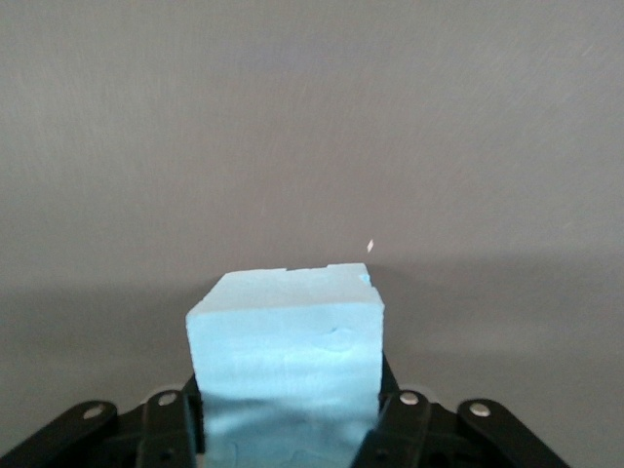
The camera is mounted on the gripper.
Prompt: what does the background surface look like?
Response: it's a plain, smooth grey surface with some soft shadows on it.

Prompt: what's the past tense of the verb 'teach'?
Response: the past tense of 'teach' is 'taught'.

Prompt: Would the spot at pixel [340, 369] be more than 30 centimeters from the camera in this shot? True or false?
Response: false

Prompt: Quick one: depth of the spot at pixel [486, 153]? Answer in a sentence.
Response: From where the picture was taken, the spot at pixel [486, 153] is about 18.0 centimeters away.

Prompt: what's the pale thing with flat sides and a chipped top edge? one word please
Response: block

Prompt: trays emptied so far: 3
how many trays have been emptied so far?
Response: 3 trays have been emptied so far.

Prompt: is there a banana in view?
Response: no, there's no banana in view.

